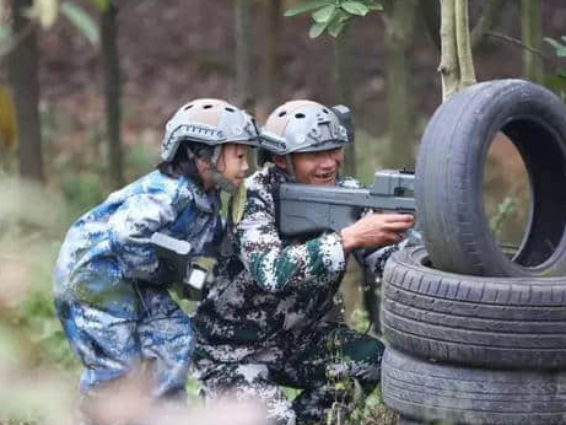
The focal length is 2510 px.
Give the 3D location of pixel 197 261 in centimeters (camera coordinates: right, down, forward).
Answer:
(-36, 20, 1054)

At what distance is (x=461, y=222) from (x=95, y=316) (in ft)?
7.78

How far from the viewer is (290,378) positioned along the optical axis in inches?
419

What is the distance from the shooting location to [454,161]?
8287mm

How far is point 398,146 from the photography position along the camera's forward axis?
20819 millimetres

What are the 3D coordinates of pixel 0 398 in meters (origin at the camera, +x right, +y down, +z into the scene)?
(-0.45, 0.29, 3.96)

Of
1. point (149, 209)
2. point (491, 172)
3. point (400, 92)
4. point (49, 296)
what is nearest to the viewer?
point (149, 209)

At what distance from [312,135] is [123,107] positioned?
65.0 feet

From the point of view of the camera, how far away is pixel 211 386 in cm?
1046

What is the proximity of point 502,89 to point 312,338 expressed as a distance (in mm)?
2347

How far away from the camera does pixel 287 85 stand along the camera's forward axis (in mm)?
31065

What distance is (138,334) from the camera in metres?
10.4

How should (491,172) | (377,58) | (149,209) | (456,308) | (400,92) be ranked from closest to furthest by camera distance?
1. (456,308)
2. (149,209)
3. (400,92)
4. (491,172)
5. (377,58)

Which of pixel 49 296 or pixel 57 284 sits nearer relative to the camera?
pixel 57 284

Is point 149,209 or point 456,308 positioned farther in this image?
point 149,209

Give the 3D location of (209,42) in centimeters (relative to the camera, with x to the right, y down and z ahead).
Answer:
(-99, -229, 3380)

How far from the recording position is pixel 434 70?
104 ft

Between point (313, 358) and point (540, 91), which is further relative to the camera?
point (313, 358)

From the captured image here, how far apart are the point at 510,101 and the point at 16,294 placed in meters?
4.70

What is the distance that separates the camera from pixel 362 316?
13813mm

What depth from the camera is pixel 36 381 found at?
13.4 ft

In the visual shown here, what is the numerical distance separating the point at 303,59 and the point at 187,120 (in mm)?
22885

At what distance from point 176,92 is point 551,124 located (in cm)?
2220
